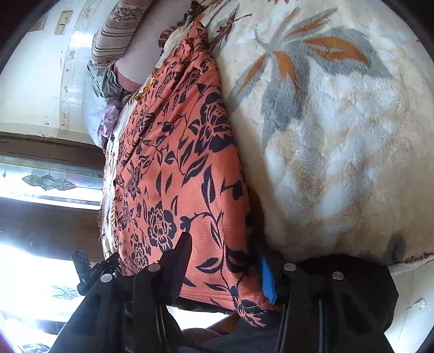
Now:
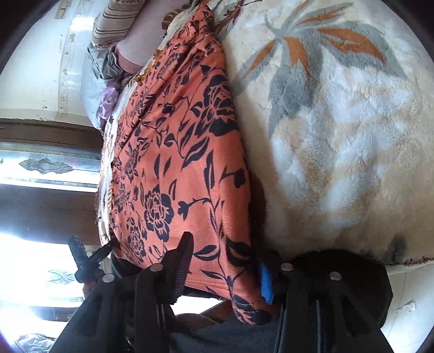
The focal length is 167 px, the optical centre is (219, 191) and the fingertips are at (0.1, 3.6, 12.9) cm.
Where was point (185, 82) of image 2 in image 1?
[183, 100]
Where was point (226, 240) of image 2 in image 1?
[226, 249]
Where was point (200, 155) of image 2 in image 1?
[199, 170]
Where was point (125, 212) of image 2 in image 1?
[128, 229]
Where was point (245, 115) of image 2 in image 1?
[240, 131]
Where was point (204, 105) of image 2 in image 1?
[201, 123]
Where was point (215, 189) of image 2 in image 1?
[216, 203]
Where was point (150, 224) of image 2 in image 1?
[153, 240]
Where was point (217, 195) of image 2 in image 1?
[219, 208]
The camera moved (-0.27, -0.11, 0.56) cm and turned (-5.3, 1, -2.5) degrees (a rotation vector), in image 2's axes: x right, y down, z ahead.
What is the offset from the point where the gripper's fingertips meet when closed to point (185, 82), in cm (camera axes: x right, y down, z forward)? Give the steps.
Same point in image 1: (183, 100)
Lens distortion: too large to triangulate
Estimated depth ≈ 16.5 cm
Right of the camera ≈ -4.1 cm
Down from the camera ≈ -13.0 cm
From the fingertips = (right, down, depth) - fingertips = (-4.1, -13.0, 16.5) - (0.1, 3.6, 12.9) = (-4.2, -16.6, 3.6) cm
Between the fingers? no
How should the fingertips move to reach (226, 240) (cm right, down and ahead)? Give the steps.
Same point in image 1: (226, 249)
Lens distortion: small
Corrected for the turn = (226, 249) rotated by (5.3, -1, 2.5) degrees = (221, 232)
Shift in y = 232 - 240 = -8 px, too small to triangulate
Estimated depth ≈ 10.4 cm
Right of the camera ≈ 0.4 cm
Down from the camera ≈ 3.2 cm
From the fingertips = (right, down, depth) - fingertips = (0.4, 3.2, 10.4) - (0.1, 3.6, 12.9) = (0.3, -0.4, -2.5) cm
Between the fingers? maybe
